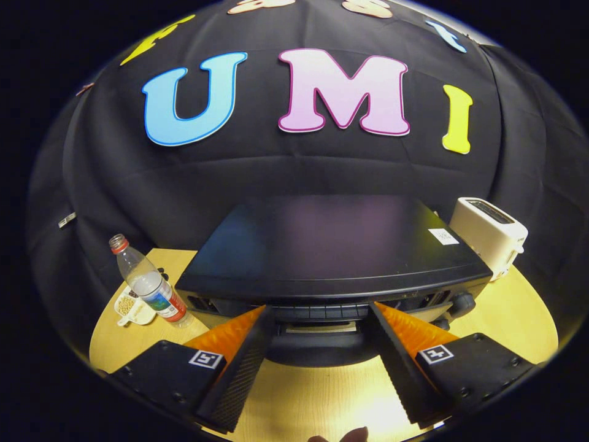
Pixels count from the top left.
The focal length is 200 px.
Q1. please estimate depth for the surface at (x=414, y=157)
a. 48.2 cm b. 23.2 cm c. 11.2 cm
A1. a

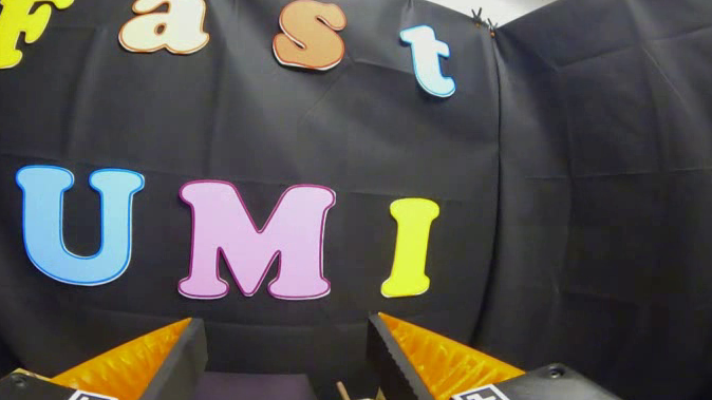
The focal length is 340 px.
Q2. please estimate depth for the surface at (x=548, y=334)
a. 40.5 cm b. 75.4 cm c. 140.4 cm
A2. b

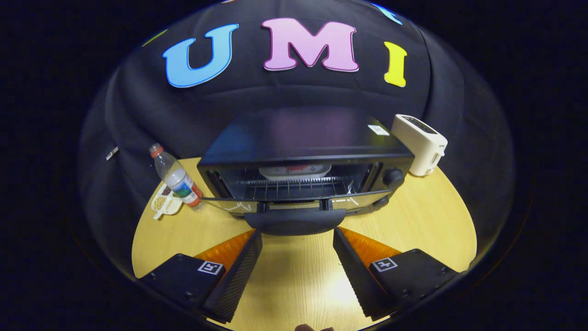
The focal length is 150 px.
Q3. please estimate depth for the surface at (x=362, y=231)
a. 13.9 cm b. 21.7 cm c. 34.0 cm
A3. b

